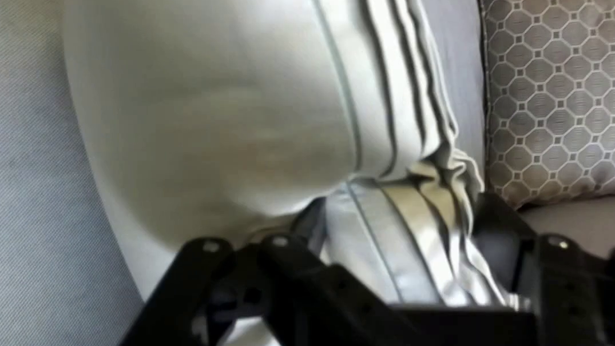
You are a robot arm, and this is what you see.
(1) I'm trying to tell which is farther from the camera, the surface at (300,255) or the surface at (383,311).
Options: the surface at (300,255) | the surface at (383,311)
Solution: the surface at (300,255)
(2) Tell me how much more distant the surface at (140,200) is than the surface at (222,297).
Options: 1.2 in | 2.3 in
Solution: 2.3 in
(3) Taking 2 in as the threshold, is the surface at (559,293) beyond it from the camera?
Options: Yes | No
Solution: Yes
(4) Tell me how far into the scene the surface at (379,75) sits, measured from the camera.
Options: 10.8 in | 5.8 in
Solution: 5.8 in
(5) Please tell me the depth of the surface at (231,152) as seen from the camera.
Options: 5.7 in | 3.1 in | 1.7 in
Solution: 5.7 in
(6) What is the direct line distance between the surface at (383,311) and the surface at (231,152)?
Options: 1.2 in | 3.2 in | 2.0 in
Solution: 3.2 in
